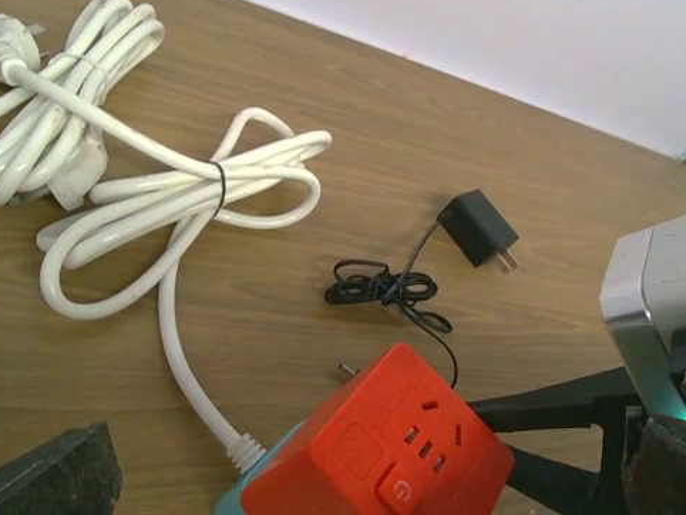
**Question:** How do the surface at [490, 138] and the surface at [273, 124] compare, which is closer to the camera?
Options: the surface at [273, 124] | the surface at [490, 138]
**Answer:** the surface at [273, 124]

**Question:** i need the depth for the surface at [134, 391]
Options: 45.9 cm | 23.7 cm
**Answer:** 23.7 cm

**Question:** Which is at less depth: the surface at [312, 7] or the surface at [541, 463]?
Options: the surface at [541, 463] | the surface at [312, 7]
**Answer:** the surface at [541, 463]

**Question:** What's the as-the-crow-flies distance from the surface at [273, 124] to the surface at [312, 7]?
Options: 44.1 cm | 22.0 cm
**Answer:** 22.0 cm

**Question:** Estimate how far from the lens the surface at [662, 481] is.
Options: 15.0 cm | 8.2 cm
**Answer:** 8.2 cm

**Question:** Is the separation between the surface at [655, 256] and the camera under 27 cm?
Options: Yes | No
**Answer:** Yes

